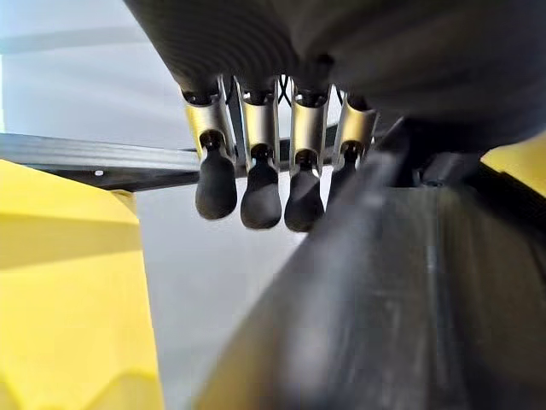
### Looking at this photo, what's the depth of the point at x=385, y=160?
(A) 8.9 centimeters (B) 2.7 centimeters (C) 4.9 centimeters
A

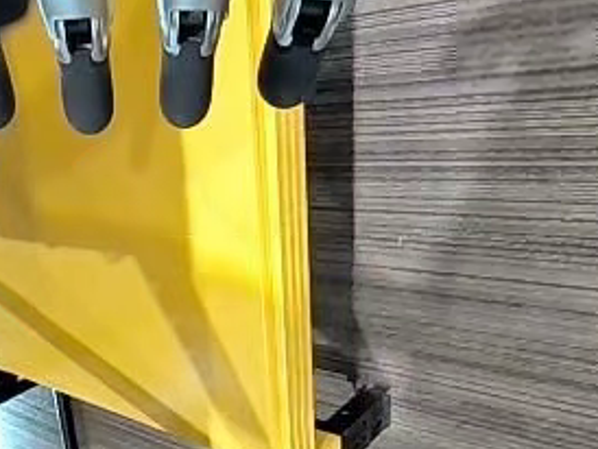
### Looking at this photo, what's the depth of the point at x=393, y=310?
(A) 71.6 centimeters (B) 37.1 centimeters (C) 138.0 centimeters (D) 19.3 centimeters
A

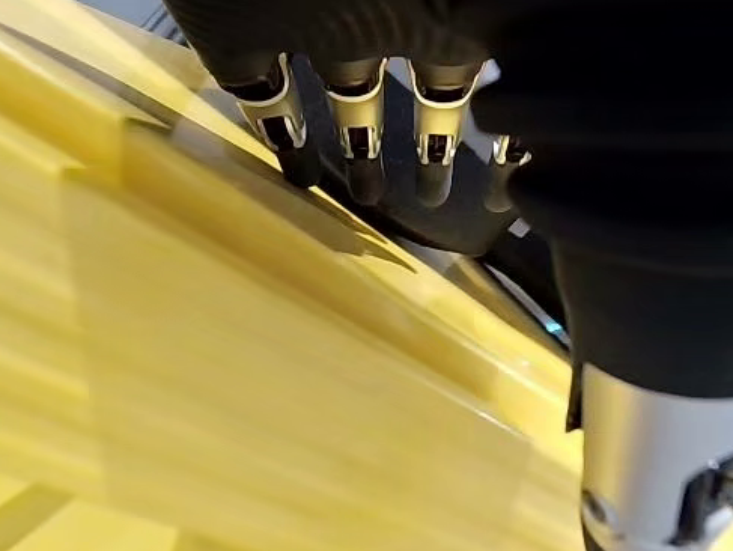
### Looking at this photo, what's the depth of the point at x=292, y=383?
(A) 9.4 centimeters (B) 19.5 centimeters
A

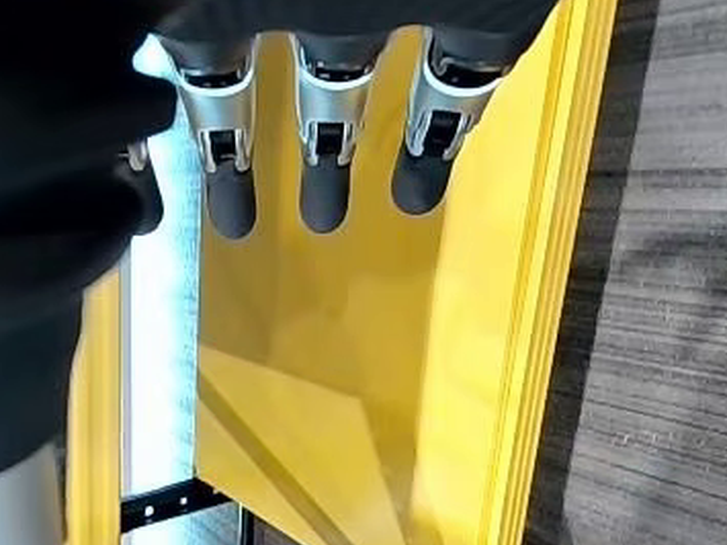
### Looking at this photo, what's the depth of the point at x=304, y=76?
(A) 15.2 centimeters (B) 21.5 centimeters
A

